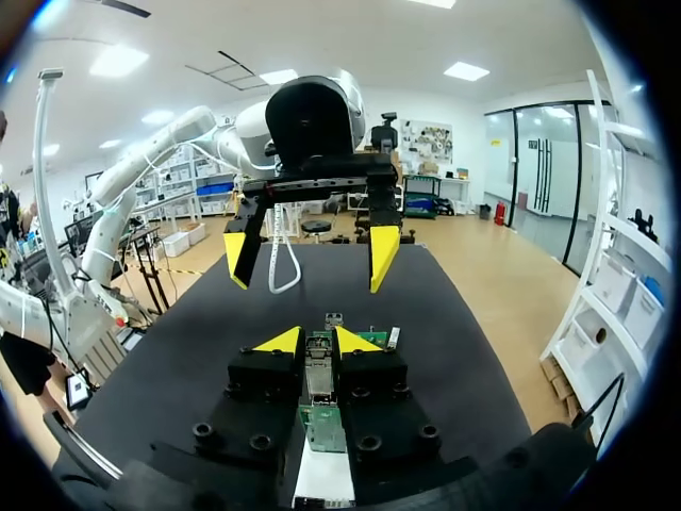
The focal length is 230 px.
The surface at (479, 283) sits 1.68 metres from the camera.
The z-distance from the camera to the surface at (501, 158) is 3.14 metres.
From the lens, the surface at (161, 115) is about 3.20 metres away.
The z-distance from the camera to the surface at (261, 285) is 0.53 metres.
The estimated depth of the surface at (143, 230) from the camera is 1.17 metres.
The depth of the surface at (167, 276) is 2.08 metres.
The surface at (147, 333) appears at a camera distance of 0.34 metres.
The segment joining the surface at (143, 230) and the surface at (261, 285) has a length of 1.29 metres.
